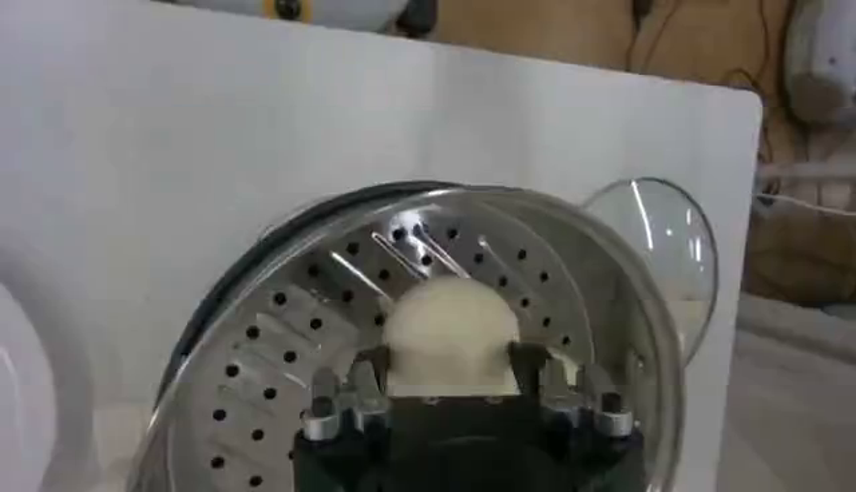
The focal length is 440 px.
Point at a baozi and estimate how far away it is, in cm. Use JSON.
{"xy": [450, 334], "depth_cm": 20.0}
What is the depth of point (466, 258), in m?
0.274
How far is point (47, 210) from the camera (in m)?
0.308
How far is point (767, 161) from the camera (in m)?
1.678
